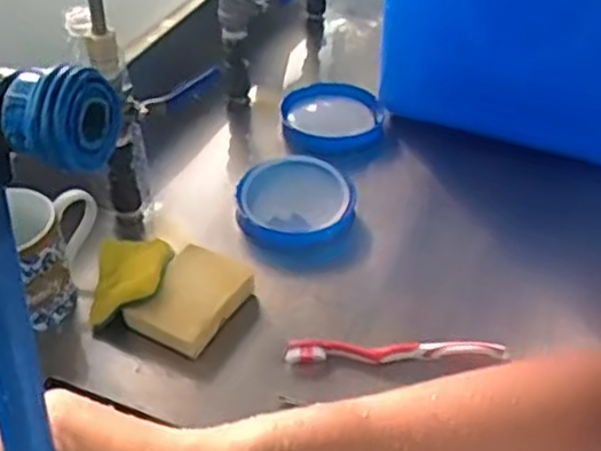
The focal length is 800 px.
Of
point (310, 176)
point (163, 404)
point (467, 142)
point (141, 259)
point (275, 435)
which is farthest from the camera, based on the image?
point (467, 142)

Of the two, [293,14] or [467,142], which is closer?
[467,142]

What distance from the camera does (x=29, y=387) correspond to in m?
0.318

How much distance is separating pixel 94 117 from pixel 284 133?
65.9 centimetres

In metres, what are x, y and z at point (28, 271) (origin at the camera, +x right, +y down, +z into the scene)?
(-0.226, 0.038, 0.664)

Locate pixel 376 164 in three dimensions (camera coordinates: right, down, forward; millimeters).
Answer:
(84, -68, 892)

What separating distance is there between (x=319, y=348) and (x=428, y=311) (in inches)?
4.65

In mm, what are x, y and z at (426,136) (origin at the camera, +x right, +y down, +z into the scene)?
(147, -104, 938)

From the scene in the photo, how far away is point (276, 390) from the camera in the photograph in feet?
2.206

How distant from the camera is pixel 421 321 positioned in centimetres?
72.4

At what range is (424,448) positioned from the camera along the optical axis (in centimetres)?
38.5

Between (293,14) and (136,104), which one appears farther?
(293,14)

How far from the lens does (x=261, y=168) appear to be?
831 mm

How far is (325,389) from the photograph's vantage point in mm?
678

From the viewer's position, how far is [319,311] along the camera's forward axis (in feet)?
2.374

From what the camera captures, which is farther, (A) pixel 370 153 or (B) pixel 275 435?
(A) pixel 370 153

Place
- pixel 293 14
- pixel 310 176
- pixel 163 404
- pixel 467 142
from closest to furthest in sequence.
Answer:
pixel 163 404 → pixel 310 176 → pixel 467 142 → pixel 293 14

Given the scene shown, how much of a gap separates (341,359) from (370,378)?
0.029 m

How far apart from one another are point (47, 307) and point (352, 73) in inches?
29.85

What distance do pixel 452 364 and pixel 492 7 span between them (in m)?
0.420

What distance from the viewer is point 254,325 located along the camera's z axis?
0.724 m

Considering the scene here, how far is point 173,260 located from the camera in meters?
0.735

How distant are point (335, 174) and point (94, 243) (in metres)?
0.260
